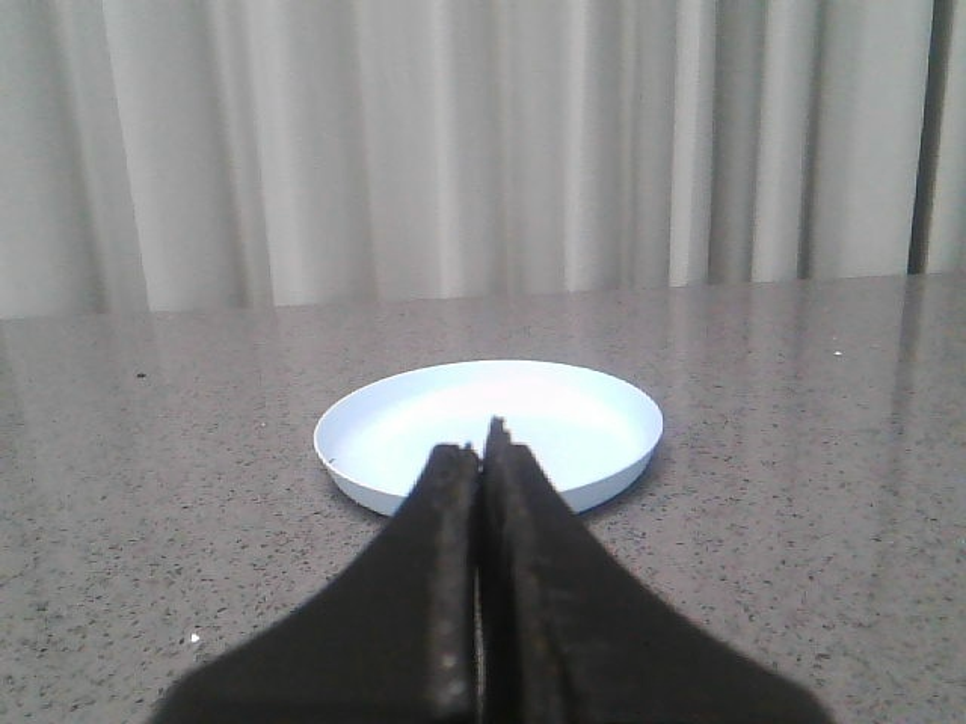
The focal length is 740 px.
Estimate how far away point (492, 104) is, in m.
0.724
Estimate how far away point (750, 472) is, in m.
0.369
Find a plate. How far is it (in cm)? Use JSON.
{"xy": [574, 415], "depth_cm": 44.7}
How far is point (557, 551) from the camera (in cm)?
8.5
